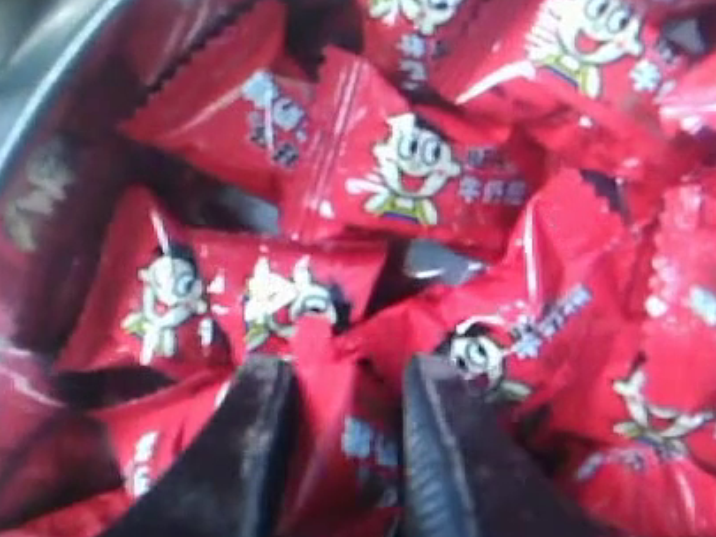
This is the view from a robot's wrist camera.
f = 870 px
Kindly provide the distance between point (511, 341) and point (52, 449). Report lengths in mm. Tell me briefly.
About 79 millimeters apart.
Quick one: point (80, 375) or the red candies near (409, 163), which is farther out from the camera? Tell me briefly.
Looks like point (80, 375).
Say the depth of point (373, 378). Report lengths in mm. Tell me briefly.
112 millimeters or so.
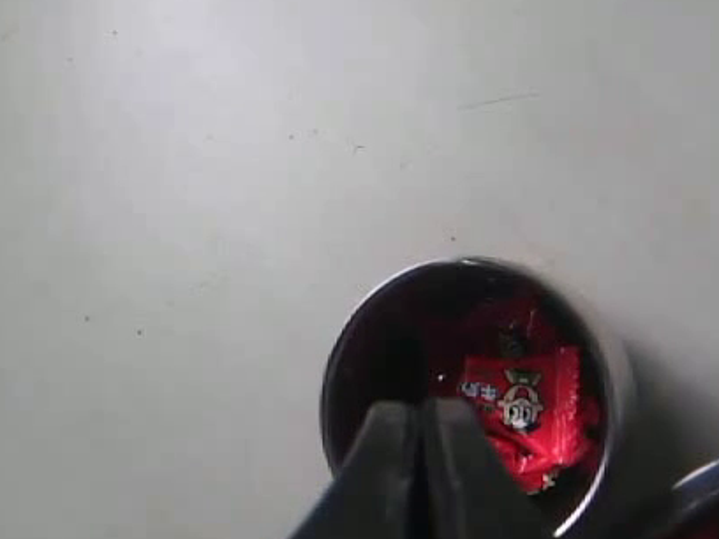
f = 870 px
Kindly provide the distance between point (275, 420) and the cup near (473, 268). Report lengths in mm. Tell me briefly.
About 112 millimeters apart.
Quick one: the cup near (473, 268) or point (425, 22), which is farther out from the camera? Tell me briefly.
Looks like point (425, 22).
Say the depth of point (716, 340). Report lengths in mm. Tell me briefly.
244 millimeters or so.
